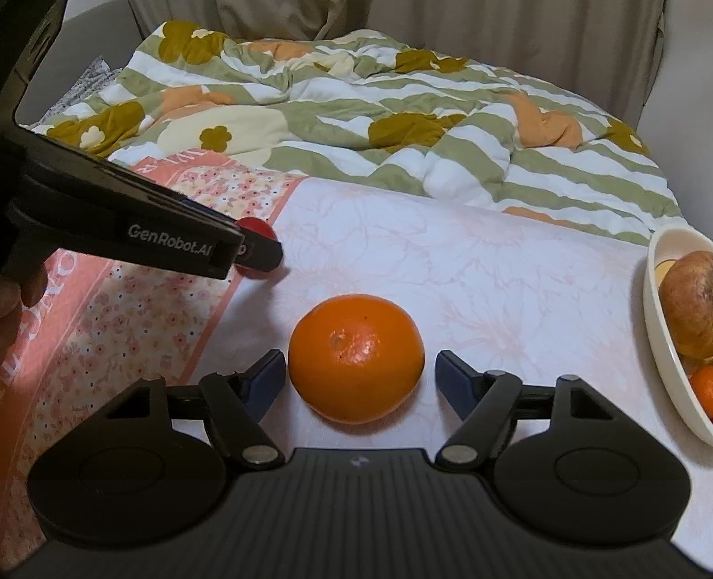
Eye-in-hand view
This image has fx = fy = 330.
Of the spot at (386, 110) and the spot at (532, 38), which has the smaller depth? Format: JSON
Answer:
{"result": "spot at (386, 110)"}
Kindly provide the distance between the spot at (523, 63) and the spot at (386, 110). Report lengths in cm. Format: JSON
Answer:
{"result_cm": 78.1}
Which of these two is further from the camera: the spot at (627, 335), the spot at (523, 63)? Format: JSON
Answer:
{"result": "spot at (523, 63)"}
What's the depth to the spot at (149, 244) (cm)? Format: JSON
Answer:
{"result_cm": 8.7}
